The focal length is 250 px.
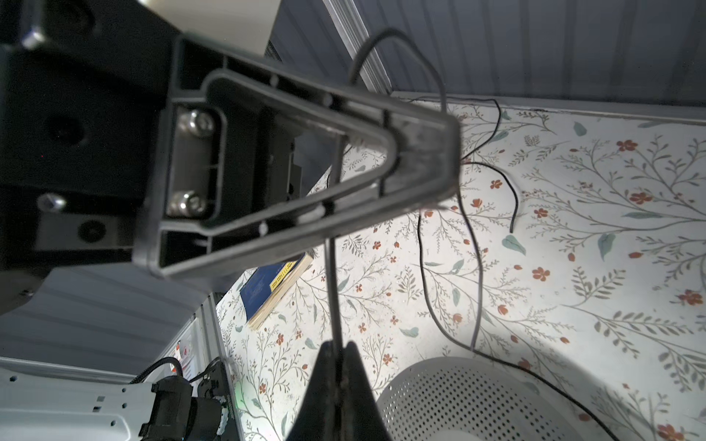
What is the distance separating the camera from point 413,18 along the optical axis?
19.63 inches

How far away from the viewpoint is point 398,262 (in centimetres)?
41.4

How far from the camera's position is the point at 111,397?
1.082 feet

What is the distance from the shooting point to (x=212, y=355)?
1.825 feet

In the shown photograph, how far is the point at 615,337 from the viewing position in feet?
0.791

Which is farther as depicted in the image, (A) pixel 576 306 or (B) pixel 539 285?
(B) pixel 539 285

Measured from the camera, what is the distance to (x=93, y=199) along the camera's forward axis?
0.230 ft

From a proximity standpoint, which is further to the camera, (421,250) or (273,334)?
(273,334)

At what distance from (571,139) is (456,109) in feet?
0.697

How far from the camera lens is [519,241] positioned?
0.329m

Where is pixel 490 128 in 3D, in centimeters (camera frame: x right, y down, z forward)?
(27.0, -14.5, 44.4)

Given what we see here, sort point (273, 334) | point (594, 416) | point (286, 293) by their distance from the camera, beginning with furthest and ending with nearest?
point (286, 293)
point (273, 334)
point (594, 416)

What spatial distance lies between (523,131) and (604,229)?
0.187 meters

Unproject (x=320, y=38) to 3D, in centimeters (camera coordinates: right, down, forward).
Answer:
(-4.9, -39.9, 59.7)

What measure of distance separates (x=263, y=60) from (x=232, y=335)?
24.04 inches

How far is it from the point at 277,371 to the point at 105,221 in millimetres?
452

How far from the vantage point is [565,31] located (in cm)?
34.7

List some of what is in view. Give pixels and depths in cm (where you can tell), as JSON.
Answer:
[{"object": "black cable", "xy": [331, 275]}, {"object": "grey spool", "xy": [458, 397], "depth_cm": 23.2}]
